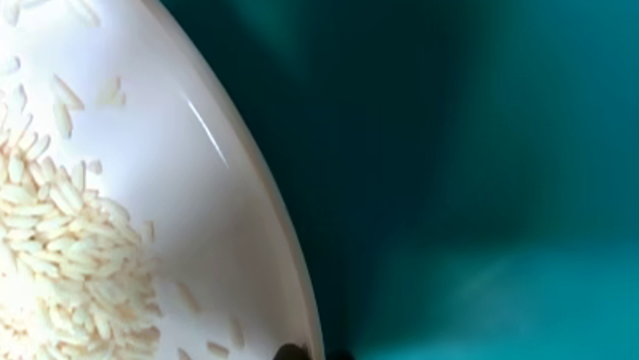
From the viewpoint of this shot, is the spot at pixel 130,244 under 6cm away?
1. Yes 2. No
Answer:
2. No
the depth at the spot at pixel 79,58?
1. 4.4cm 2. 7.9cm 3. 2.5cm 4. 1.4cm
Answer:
2. 7.9cm
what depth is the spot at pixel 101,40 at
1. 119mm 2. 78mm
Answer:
2. 78mm
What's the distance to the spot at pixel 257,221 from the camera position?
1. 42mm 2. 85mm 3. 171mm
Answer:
2. 85mm
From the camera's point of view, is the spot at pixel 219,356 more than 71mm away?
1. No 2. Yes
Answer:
2. Yes
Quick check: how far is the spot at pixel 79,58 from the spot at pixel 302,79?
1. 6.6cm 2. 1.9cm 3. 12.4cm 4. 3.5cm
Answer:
4. 3.5cm
